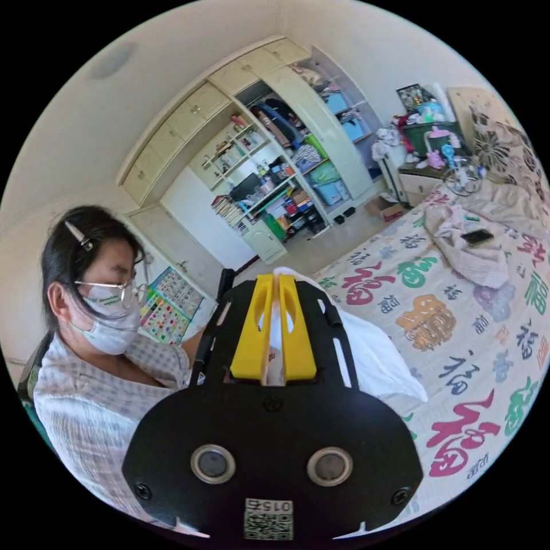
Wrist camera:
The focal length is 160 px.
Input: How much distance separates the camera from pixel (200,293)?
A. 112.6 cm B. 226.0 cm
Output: B. 226.0 cm
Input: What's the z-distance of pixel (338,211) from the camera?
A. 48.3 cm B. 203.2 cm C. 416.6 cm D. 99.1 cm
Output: B. 203.2 cm
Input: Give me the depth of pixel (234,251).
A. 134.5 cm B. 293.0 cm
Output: B. 293.0 cm
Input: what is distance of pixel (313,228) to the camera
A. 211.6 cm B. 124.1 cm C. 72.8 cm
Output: A. 211.6 cm
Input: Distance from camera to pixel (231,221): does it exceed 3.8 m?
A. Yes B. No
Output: B. No
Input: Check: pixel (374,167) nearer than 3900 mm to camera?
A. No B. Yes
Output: B. Yes
